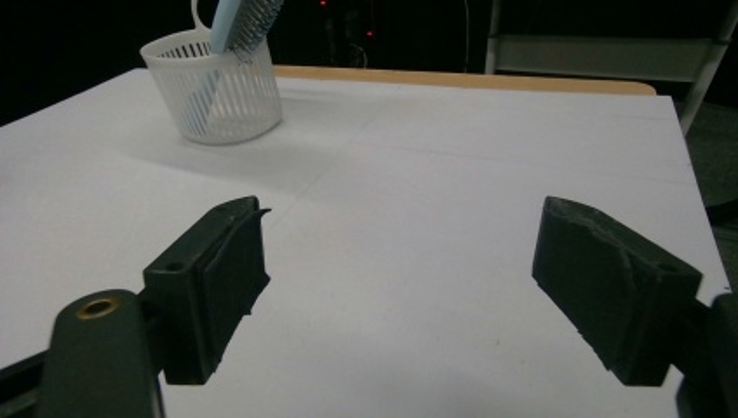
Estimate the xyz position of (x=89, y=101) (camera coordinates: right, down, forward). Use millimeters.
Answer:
(-418, -160, 563)

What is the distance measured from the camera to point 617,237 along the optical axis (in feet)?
0.247

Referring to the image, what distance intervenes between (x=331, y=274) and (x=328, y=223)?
5.0 centimetres

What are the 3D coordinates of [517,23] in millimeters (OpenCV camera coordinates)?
(600, -743, 1509)

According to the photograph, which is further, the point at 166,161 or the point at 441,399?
the point at 166,161

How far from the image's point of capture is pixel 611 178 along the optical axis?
28.7 cm

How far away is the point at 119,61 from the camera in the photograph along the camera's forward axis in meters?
1.184

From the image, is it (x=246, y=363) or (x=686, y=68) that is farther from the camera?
(x=686, y=68)

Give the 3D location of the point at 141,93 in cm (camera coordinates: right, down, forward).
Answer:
(-34.1, -17.4, 56.5)

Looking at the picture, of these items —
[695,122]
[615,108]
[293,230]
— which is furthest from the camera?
[695,122]

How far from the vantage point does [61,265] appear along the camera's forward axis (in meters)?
0.278

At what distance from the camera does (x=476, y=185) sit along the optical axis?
0.299 metres

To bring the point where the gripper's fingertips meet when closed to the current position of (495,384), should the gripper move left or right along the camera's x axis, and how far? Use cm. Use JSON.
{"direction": "right", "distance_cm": 5.1}

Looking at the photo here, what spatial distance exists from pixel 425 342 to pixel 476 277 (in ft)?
0.175

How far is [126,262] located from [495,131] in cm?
33.1

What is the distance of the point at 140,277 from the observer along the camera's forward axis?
0.260 m

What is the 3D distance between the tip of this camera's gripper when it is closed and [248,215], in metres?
0.044

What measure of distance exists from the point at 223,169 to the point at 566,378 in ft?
1.048

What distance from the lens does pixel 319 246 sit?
264 mm

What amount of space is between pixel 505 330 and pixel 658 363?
0.134 metres

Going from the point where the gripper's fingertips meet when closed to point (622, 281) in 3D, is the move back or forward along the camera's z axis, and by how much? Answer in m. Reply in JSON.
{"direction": "back", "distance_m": 0.041}

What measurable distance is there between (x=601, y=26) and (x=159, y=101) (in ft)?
5.028

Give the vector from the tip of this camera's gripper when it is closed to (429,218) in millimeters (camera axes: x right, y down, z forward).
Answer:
(35, 1, 162)

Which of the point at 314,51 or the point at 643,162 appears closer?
the point at 643,162

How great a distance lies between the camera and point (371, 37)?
190.3 centimetres

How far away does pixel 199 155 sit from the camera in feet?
1.277

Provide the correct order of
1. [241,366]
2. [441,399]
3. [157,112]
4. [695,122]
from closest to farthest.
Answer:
[441,399] < [241,366] < [157,112] < [695,122]
